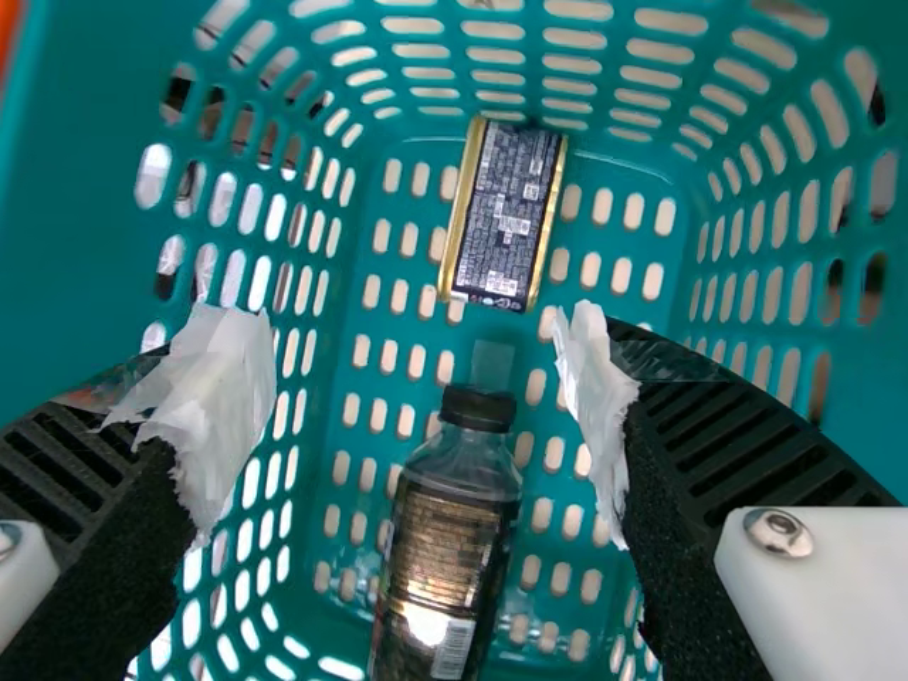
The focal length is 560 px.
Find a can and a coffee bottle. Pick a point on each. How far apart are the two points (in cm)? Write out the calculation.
Can: pixel (504, 213), depth ≈ 27.9 cm
Coffee bottle: pixel (447, 545), depth ≈ 26.1 cm
Offset in the image plane ≈ 16.3 cm
Depth offset = 27.9 - 26.1 = 1.8 cm
Distance = √(offset in the image plane² + depth offset²) = √(16.3² + 1.8²) = 16.4 cm
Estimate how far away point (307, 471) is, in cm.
33.0
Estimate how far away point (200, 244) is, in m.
0.223
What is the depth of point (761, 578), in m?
0.063
